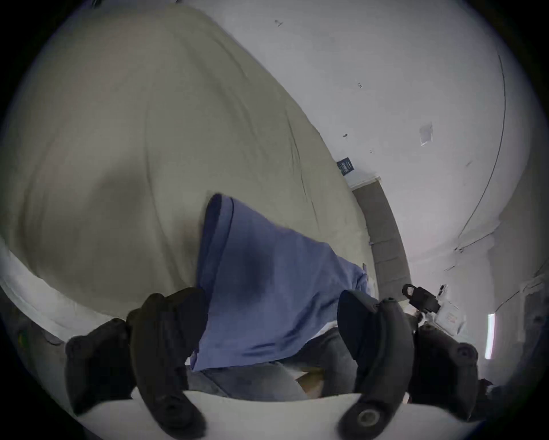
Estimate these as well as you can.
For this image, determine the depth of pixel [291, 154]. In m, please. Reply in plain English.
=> Looks like 0.355 m.
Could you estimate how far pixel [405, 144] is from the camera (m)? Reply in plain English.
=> Its depth is about 1.066 m.
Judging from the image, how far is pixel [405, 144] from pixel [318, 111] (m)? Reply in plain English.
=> Close to 0.902 m.
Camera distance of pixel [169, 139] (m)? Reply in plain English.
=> 0.120 m.
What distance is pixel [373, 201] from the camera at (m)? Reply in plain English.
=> Roughly 1.312 m from the viewpoint.
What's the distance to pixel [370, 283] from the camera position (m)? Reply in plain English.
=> I'd say 0.852 m.
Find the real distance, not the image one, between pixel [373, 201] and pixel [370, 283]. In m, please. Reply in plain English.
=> Estimated: 0.793 m.
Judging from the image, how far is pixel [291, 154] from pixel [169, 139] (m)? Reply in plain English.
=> Estimated: 0.283 m.
